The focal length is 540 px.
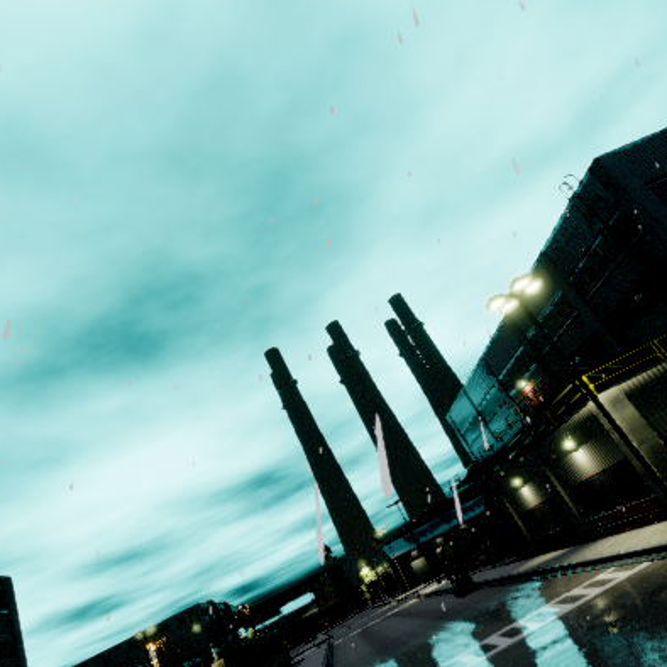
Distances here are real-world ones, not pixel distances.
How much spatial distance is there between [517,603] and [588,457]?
712 centimetres

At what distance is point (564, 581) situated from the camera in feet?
70.2

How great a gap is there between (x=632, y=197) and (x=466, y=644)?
21.1 meters

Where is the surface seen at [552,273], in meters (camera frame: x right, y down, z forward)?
(13.62, -3.80, 34.67)

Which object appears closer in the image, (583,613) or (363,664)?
(583,613)

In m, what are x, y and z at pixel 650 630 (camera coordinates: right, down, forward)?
(5.90, 5.55, 10.64)

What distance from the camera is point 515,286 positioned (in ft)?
73.5

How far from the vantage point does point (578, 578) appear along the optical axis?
20.6m

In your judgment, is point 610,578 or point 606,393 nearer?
point 610,578

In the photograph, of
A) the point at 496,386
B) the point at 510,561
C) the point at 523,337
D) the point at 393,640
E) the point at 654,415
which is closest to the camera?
the point at 654,415

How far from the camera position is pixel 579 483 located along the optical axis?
26.5 metres

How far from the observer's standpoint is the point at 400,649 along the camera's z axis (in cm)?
2693

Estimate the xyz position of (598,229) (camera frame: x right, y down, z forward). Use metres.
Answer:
(14.14, -5.63, 29.83)

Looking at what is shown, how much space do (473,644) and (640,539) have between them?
700cm

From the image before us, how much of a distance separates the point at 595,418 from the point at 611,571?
656cm

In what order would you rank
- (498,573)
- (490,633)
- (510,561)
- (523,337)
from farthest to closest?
(510,561)
(523,337)
(498,573)
(490,633)

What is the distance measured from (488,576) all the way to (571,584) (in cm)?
1992

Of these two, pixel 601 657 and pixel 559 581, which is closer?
pixel 601 657

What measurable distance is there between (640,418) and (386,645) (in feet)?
64.5

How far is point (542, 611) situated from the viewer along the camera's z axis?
58.3 ft

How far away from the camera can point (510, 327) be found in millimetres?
42221

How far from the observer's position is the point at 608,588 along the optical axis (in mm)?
16187

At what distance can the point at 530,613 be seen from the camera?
18.5 meters
